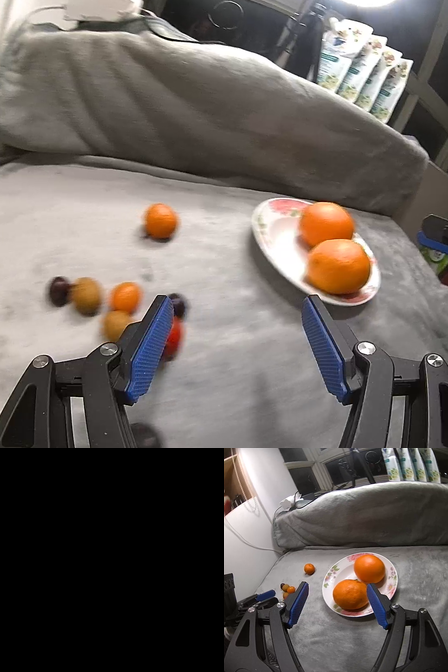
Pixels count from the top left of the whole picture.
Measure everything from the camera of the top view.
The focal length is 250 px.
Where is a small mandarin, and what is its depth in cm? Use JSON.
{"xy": [160, 220], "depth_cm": 23.9}
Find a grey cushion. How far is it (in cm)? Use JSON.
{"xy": [181, 99], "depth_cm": 27.8}
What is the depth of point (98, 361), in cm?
6.5
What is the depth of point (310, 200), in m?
0.446
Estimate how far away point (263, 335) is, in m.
0.204
